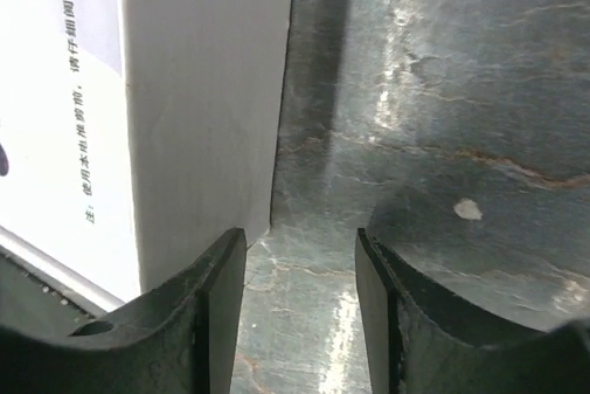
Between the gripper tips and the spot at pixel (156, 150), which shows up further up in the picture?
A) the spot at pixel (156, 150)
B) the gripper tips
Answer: A)
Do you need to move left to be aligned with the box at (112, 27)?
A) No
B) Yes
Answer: B)
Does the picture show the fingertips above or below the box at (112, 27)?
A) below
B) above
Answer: A)
